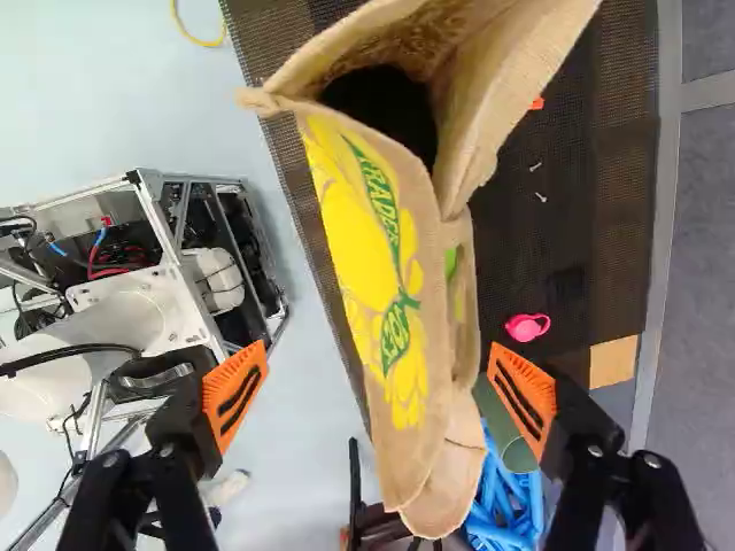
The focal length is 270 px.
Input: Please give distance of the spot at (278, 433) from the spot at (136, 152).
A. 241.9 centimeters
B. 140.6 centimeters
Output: B
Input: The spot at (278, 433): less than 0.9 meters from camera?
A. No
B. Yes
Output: A
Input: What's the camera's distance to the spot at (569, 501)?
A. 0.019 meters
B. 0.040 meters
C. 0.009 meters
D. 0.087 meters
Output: D
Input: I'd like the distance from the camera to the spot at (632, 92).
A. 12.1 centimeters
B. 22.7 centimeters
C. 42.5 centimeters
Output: C
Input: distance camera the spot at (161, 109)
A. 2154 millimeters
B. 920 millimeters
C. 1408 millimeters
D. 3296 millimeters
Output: B
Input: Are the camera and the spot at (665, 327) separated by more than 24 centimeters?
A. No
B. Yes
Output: B
